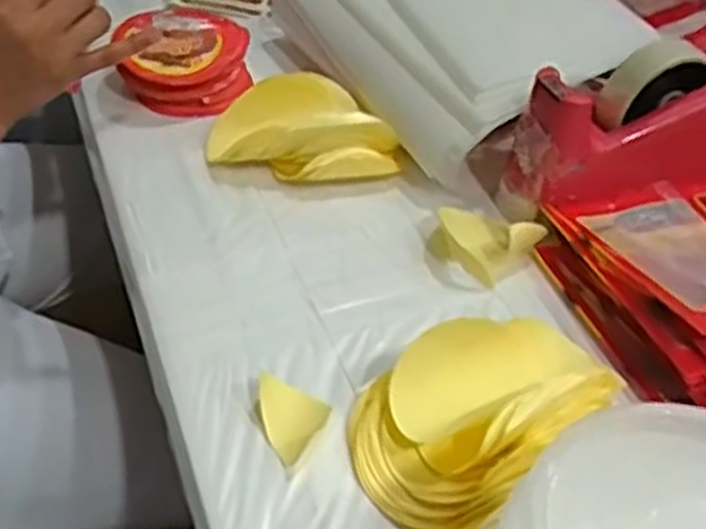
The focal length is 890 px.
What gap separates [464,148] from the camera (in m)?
0.643

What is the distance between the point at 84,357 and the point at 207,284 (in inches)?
7.29

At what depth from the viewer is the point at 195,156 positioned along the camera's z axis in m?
0.688

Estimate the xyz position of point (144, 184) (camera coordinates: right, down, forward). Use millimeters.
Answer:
(-160, -61, 673)

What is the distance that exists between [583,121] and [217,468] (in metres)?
0.322

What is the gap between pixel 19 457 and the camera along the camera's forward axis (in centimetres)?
66.4

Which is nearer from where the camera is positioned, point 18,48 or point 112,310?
point 18,48

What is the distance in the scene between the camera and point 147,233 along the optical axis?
2.073 feet

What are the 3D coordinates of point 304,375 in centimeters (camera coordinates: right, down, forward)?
(-2.9, 6.6, 52.7)

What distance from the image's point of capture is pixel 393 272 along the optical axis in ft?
2.005

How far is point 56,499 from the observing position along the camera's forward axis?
0.672 m

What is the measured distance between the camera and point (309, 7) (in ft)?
2.741

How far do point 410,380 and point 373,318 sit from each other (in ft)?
0.303

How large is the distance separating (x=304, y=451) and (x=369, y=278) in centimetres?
15.6

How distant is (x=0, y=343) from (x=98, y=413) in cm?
10.0

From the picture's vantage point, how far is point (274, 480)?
0.477 m

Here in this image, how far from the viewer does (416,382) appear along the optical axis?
1.605ft

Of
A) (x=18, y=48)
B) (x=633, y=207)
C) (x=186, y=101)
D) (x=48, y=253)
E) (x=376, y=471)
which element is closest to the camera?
(x=376, y=471)

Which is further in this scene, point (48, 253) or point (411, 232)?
point (48, 253)

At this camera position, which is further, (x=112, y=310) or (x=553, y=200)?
(x=112, y=310)

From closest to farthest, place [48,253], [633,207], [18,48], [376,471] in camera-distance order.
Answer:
[376,471]
[18,48]
[633,207]
[48,253]

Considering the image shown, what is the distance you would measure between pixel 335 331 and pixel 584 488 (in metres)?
0.245

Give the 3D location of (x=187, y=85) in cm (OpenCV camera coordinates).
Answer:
(-13.4, -14.5, 71.4)
